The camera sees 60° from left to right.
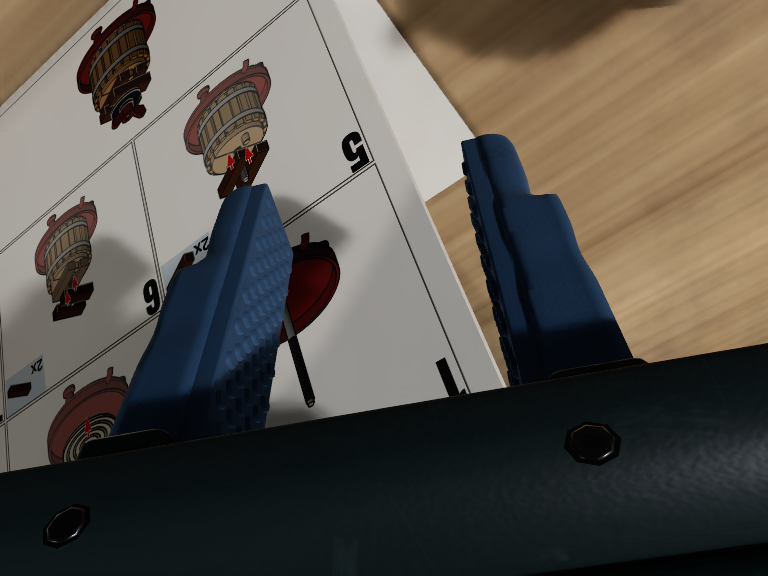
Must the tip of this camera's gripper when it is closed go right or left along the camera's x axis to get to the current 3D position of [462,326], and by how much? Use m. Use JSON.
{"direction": "right", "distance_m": 0.025}

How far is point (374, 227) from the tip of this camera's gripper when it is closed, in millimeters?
62

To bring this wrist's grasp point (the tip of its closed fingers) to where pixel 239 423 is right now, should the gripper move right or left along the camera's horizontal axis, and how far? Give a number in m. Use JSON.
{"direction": "left", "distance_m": 0.020}

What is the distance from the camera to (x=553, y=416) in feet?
0.204

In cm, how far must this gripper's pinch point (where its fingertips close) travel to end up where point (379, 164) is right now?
7.0

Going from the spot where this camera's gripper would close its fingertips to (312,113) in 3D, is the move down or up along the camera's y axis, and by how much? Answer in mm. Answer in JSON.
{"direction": "up", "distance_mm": 43}

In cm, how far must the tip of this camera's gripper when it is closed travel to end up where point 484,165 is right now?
3.0

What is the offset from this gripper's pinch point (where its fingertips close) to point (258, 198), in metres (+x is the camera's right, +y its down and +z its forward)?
(-0.024, 0.001, -0.009)

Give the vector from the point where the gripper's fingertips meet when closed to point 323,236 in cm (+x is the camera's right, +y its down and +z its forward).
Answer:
(-1.8, 0.3, 7.2)

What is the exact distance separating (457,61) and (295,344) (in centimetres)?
21.5

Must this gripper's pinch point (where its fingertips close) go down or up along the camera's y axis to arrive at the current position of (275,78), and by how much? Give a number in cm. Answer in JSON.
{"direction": "up", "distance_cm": 6.0}

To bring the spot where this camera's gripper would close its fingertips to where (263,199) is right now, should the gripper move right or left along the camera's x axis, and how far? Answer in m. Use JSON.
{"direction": "left", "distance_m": 0.023}

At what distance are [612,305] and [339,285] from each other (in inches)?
12.01

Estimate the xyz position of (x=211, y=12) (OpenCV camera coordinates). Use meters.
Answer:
(-0.074, -0.119, 0.289)

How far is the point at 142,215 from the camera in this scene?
0.909 feet

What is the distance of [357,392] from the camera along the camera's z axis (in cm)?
20.0

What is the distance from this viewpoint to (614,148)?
0.395 m

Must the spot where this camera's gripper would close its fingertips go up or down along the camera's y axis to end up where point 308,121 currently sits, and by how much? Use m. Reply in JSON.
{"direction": "up", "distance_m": 0.040}

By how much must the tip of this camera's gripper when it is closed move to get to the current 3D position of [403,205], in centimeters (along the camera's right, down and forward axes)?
(0.9, -0.6, 5.8)

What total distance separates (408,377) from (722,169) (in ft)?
1.003
